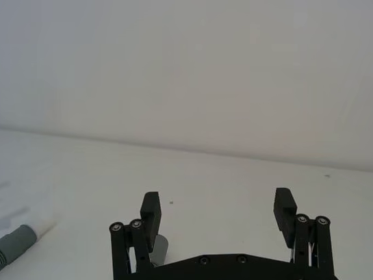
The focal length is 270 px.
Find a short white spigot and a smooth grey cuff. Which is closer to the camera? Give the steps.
Short white spigot: pixel (45, 226), depth ≈ 35.8 cm
Smooth grey cuff: pixel (17, 241), depth ≈ 30.9 cm
Depths: 30.9 < 35.8
Answer: smooth grey cuff
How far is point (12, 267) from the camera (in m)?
0.305
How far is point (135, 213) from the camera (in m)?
0.386
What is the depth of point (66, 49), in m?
0.486
